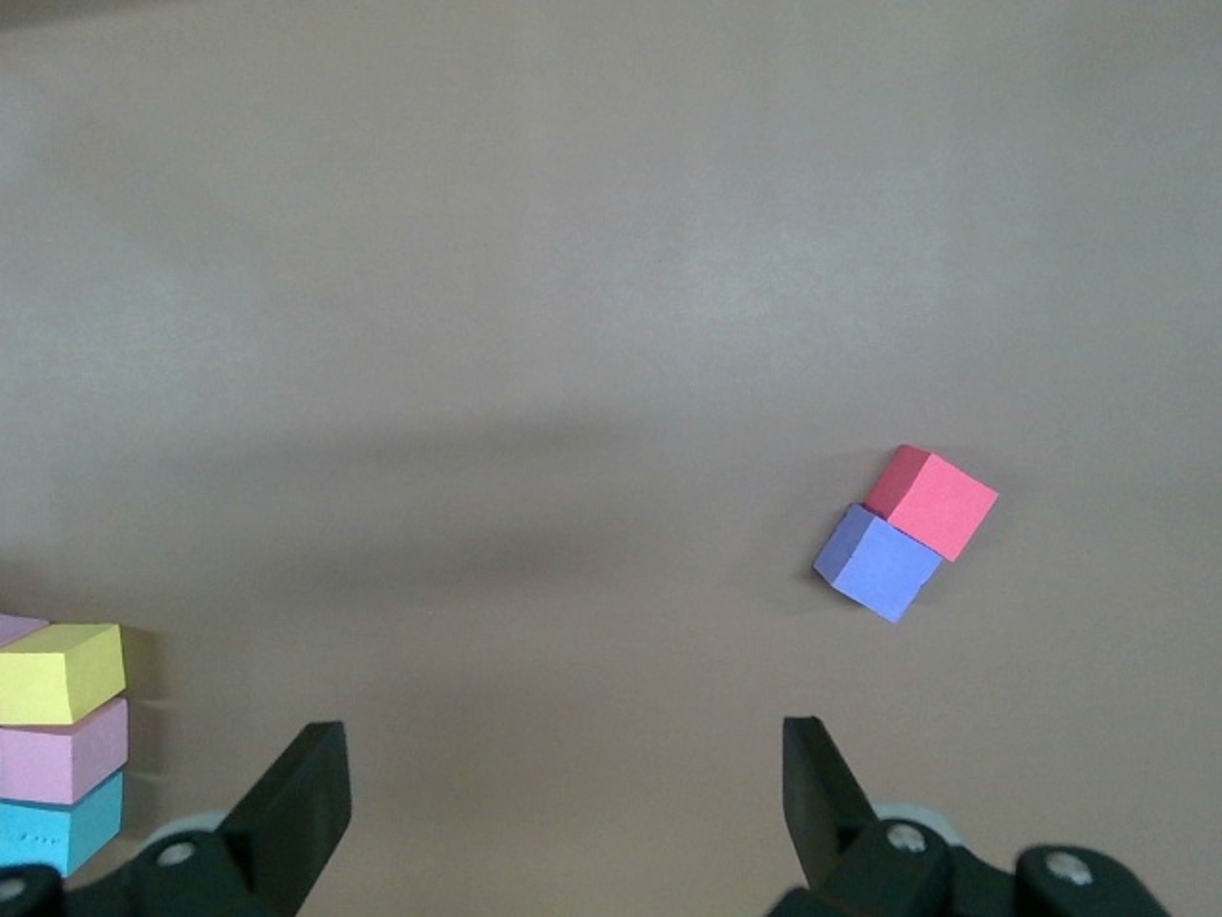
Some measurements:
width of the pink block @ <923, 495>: 3.0in
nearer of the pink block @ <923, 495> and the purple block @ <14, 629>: the pink block
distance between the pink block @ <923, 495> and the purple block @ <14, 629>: 30.0in
